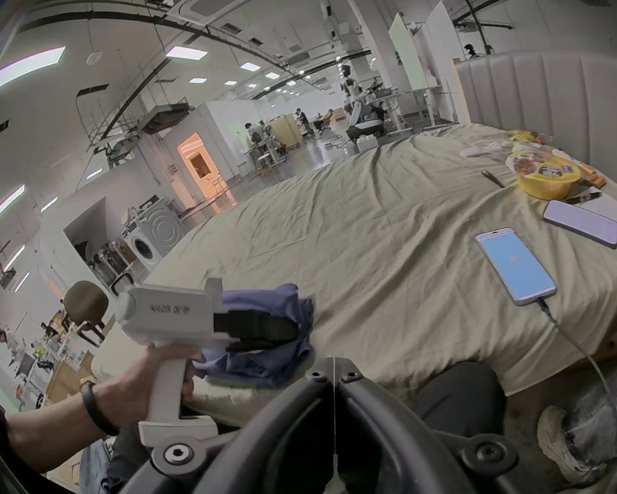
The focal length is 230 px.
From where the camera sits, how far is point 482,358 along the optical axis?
0.566 feet

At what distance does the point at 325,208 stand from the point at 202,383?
0.538m

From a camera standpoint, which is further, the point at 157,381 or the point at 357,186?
the point at 357,186

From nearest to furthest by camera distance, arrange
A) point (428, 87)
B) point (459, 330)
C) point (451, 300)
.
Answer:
point (459, 330), point (451, 300), point (428, 87)

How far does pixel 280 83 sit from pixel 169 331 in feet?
27.573

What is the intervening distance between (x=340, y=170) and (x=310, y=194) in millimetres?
213

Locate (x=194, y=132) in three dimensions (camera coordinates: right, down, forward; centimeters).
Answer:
(-388.9, -384.6, 643.6)

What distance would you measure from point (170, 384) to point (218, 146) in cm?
785.8

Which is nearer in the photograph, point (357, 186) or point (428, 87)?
point (357, 186)

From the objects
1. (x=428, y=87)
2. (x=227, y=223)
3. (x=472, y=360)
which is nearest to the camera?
(x=472, y=360)

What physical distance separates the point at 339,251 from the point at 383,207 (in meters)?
0.174

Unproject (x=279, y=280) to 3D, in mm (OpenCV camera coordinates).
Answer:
(-60, 68, 459)

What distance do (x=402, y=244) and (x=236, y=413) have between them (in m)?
0.394

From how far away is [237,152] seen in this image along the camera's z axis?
22.543ft

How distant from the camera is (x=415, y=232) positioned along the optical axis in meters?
0.391

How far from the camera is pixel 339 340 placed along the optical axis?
0.284m

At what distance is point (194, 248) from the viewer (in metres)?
1.005

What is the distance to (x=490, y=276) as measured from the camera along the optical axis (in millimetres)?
240

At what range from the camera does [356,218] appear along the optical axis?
0.531 metres

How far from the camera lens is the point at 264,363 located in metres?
0.267

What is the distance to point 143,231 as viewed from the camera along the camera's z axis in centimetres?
229.1

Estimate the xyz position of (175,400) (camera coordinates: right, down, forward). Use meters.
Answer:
(-0.156, 0.166, 0.187)

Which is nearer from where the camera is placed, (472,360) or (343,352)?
(472,360)
